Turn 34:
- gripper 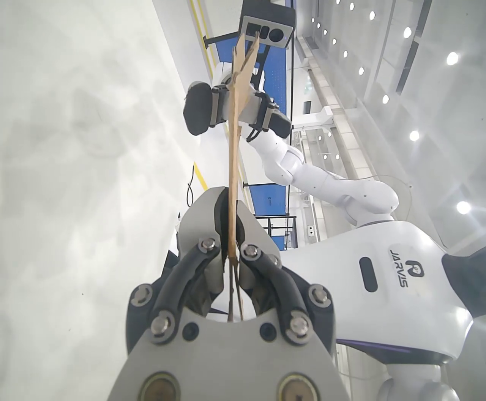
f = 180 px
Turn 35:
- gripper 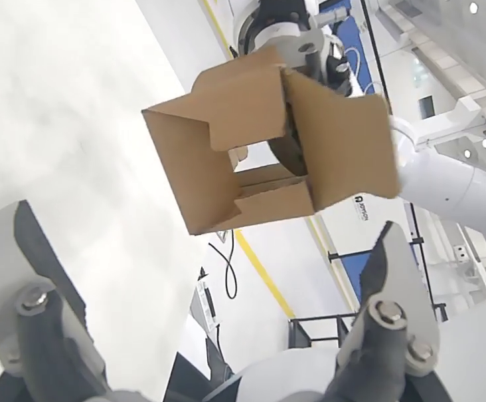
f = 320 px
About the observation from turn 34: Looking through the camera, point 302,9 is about 486.8 centimeters away.
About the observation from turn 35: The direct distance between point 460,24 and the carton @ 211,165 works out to 691.7 centimeters.
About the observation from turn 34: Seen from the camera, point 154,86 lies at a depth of 40.9 centimeters.
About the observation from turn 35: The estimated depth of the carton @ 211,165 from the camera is 18.6 centimeters.
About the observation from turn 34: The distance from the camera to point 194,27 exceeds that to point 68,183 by 193.4 centimeters.
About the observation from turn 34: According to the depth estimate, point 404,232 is 37.8 centimeters from the camera.
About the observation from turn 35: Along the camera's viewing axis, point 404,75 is 584.6 centimeters out.
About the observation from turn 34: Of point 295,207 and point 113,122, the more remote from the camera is point 295,207.
